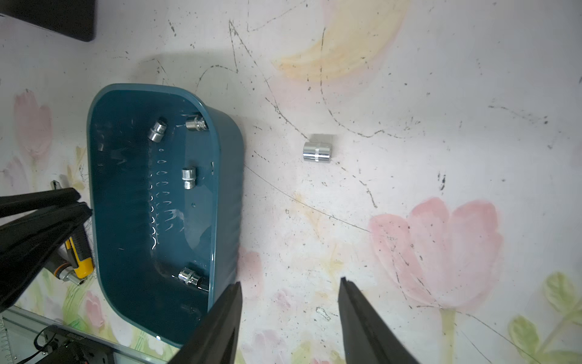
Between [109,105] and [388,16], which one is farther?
[109,105]

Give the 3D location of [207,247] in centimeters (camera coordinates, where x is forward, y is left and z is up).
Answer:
(26.7, 10.5, -8.5)

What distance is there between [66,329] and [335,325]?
0.561m

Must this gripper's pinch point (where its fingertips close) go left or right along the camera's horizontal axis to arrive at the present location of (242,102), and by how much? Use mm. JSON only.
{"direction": "left", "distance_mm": 51}

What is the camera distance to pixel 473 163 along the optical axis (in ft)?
0.556

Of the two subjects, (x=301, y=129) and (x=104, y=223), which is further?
(x=104, y=223)

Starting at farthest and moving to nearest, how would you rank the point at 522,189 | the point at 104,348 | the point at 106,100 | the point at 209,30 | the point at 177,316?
the point at 104,348 → the point at 177,316 → the point at 209,30 → the point at 106,100 → the point at 522,189

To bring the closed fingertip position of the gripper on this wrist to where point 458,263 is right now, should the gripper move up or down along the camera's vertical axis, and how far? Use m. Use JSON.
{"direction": "down", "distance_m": 0.021}

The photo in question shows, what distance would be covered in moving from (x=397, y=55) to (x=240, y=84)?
0.155 meters

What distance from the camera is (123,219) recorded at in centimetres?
25.5

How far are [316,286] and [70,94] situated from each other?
44.6cm

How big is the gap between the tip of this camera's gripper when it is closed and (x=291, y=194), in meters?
0.133

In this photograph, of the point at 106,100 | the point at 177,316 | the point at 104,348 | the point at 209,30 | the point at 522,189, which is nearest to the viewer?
the point at 522,189

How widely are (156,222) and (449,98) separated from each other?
0.358 meters

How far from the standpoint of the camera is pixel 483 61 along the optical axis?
0.158 metres

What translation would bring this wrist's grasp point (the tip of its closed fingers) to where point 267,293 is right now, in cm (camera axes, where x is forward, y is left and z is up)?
(15.6, 2.5, -8.1)

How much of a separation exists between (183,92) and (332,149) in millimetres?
141

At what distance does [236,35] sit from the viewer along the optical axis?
21.8 cm

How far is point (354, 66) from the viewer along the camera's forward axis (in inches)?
7.38

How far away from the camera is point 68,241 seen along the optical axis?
1.121 ft

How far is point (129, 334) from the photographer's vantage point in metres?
0.353

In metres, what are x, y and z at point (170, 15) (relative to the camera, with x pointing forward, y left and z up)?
(0.240, 0.139, 0.179)

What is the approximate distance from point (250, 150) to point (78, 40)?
1.010 ft

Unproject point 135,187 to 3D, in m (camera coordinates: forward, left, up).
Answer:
(0.262, 0.195, -0.011)

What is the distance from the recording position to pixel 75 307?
15.54 inches

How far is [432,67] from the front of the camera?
0.556 ft
